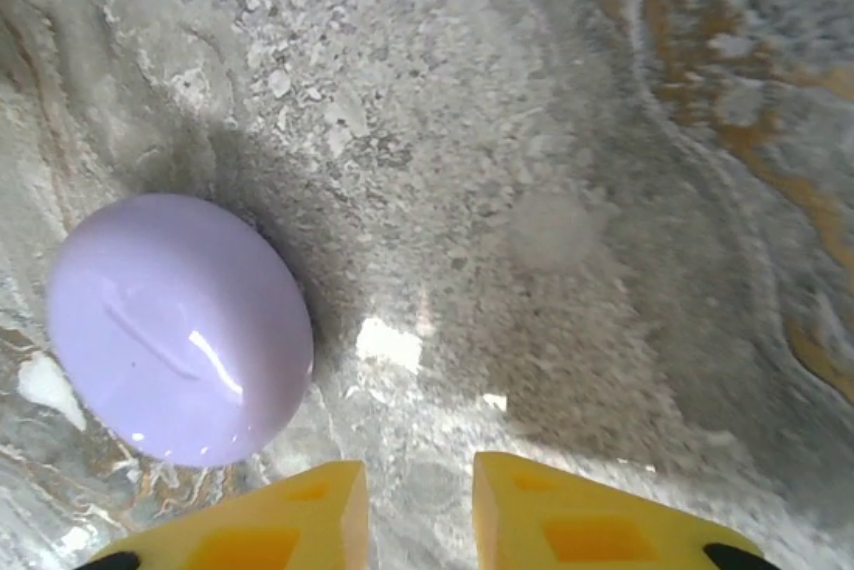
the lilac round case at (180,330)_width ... 4.7 centimetres
